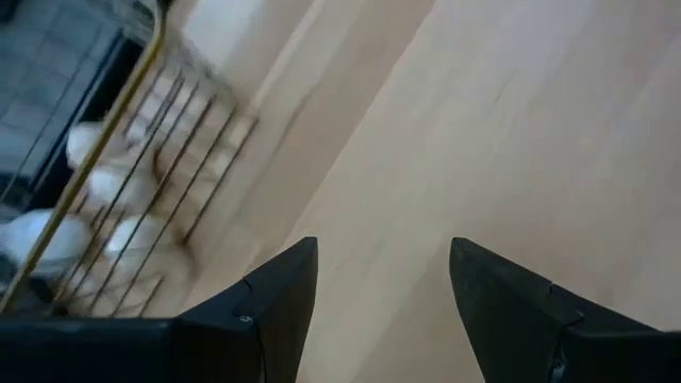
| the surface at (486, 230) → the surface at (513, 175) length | 37 mm |
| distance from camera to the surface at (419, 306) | 215 mm |
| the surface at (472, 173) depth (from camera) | 217 mm |
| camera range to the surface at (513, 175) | 209 mm |
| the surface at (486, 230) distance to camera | 210 mm |
